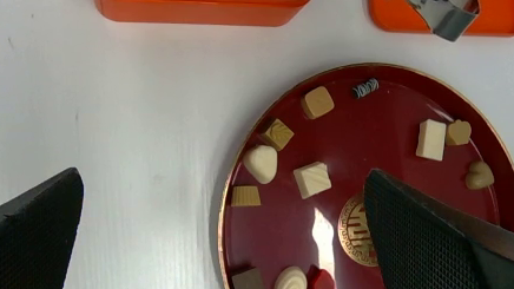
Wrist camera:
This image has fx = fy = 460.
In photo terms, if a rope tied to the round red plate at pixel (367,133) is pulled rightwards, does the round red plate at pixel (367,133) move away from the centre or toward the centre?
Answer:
away from the centre
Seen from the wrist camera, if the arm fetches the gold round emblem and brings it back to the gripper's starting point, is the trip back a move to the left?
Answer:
yes
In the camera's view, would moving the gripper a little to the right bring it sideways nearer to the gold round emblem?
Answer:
yes
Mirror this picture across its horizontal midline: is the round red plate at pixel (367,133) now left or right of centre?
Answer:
right
